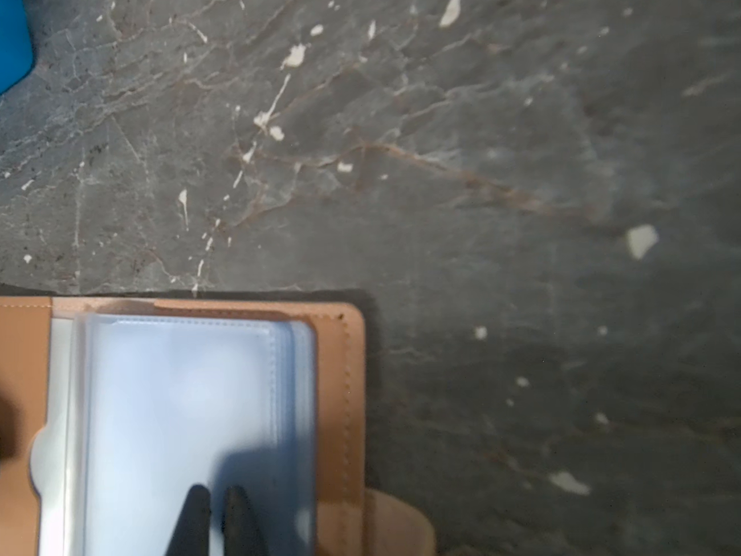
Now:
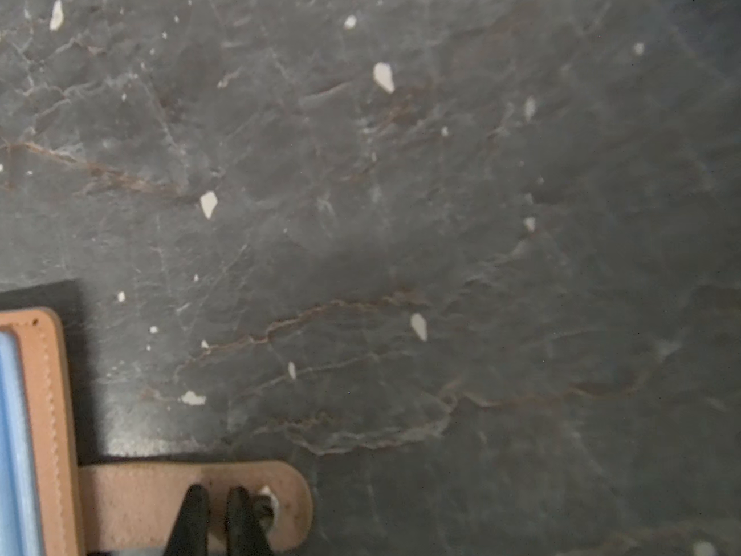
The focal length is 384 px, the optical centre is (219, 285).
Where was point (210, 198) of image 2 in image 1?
[645, 233]
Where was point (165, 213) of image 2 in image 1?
[567, 243]
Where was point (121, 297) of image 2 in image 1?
[480, 333]
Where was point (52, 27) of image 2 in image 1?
[443, 23]
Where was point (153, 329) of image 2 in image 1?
[521, 381]
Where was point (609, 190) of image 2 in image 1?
out of view
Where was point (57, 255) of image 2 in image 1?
[402, 270]
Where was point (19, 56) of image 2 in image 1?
[395, 54]
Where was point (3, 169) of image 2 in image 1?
[352, 170]
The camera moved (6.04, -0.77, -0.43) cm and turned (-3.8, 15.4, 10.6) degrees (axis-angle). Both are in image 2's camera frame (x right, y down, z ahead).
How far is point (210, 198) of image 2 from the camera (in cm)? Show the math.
In image 1: (645, 233)
Lens distortion: small
Corrected for the turn = (645, 233) rotated by (3.8, -15.4, -10.6) degrees = (454, 166)
Shift in x = 454 - 210 = 244 px
Pixels from centre = 454 - 219 = 235 px
Depth = (focal length * move right - pixels from centre * move ahead) / shift = (384 * 6.04 - 235 * (-0.43)) / 244 = (2319.36 - (-101.05)) / 244 = 2420.41 / 244 = 9.9 cm
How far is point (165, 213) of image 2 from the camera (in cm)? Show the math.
In image 1: (567, 243)
Lens distortion: small
Corrected for the turn = (567, 243) rotated by (3.8, -15.4, -10.6) degrees = (403, 181)
Shift in x = 403 - 165 = 238 px
Pixels from centre = 403 - 219 = 184 px
Depth = (focal length * move right - pixels from centre * move ahead) / shift = (384 * 6.04 - 184 * (-0.43)) / 238 = (2319.36 - (-79.12)) / 238 = 2398.48 / 238 = 10.1 cm
